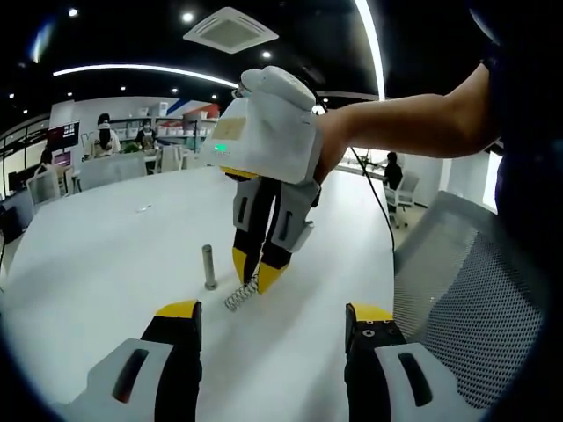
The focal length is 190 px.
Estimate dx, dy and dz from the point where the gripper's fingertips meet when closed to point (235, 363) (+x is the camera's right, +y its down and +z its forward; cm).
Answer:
(-4.0, 6.4, 0.6)

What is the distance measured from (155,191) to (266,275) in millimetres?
643

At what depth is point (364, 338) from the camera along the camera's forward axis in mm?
67

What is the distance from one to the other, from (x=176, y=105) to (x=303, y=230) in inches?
210.28

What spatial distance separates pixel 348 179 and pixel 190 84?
4.865 meters

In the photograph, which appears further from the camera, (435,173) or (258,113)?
(435,173)

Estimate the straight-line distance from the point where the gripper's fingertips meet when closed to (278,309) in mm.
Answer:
84

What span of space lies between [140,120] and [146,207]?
4.931 meters

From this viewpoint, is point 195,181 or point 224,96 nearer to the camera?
point 195,181

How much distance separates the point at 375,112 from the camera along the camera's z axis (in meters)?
0.155

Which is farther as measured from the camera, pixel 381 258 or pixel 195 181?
pixel 195 181

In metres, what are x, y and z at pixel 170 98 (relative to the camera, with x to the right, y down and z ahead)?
(-2.825, -3.159, 3.496)

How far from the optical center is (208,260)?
19.1cm

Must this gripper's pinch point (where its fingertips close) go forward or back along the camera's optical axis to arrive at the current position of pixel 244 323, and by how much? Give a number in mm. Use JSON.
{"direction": "forward", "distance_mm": 50}

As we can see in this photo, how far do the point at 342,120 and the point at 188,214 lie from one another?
15.12 inches

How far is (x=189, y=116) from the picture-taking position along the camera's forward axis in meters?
3.519

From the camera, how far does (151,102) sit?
3.275 metres

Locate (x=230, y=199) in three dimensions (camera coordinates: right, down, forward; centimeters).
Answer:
(-14.8, -6.1, 55.5)

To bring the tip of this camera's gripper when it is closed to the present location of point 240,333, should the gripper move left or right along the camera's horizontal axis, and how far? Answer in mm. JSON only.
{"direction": "left", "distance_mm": 40}

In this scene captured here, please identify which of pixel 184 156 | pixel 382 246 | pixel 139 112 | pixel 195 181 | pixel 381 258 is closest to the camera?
pixel 381 258

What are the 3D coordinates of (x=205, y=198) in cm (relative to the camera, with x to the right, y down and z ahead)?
(-22.6, -6.5, 54.5)

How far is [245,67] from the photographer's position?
3105mm

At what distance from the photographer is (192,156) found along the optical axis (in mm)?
2906

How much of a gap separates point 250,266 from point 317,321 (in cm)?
9.4

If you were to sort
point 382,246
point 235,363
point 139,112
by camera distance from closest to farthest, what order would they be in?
point 235,363, point 382,246, point 139,112

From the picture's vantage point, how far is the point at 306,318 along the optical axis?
0.179 metres

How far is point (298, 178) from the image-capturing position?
0.121m
